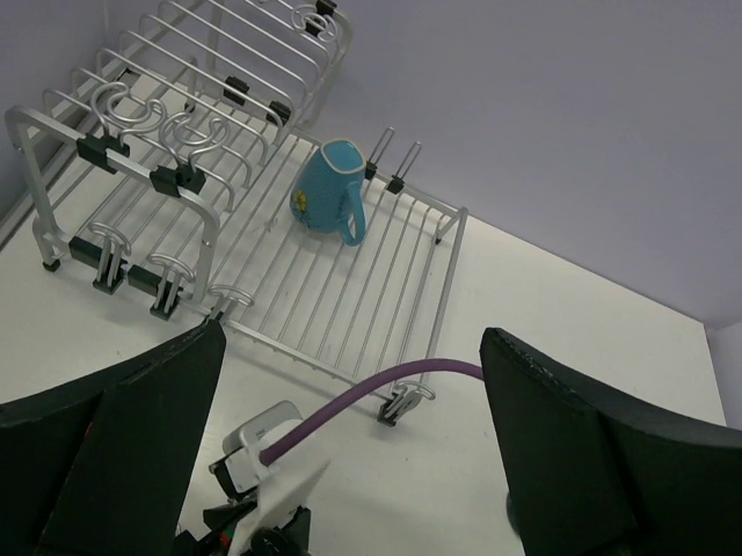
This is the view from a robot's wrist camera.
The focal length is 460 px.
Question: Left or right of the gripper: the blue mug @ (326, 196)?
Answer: left

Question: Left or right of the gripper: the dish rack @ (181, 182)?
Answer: left

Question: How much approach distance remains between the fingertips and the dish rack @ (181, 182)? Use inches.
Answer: 6.8

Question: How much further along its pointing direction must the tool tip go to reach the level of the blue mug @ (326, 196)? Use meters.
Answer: 0.330

